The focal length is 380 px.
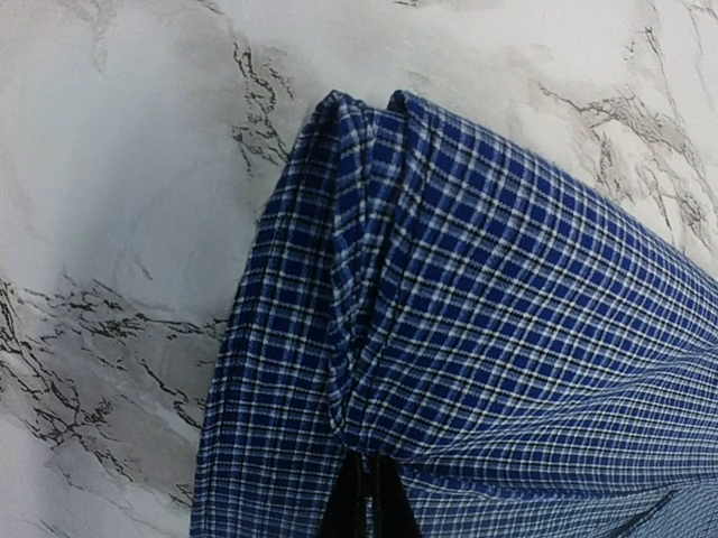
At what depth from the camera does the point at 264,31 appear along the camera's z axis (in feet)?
0.27

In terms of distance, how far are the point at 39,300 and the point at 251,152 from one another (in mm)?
76

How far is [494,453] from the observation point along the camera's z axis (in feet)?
0.36

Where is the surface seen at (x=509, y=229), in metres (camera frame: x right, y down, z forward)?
(0.033, -0.011, 0.082)

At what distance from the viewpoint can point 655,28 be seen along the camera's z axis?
4.28 inches

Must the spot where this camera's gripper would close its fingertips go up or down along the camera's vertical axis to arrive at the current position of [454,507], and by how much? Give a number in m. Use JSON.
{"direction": "down", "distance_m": 0.027}

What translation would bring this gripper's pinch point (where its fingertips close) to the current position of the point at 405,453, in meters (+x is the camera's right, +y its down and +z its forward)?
(0.010, -0.002, 0.008)

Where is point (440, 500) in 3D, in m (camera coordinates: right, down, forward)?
(0.025, 0.076, 0.111)

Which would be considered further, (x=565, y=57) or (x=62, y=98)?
(x=565, y=57)

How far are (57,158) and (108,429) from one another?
8.0 cm

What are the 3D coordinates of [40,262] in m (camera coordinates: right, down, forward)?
(-0.091, -0.004, 0.079)

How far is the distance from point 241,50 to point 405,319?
0.08 m

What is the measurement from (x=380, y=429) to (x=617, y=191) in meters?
0.11

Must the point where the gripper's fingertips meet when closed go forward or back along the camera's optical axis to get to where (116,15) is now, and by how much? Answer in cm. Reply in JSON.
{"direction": "back", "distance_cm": 2.0}

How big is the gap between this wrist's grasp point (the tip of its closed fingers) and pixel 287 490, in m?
0.03

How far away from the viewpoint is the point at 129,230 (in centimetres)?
8.4

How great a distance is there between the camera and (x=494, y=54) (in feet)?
0.32

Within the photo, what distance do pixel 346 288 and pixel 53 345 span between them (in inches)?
3.48

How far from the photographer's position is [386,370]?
9.3 cm

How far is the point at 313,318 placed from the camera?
0.09 meters

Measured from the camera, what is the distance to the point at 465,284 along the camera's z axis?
87 millimetres

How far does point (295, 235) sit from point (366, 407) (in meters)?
0.05

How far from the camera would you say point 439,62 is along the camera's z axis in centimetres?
9.4
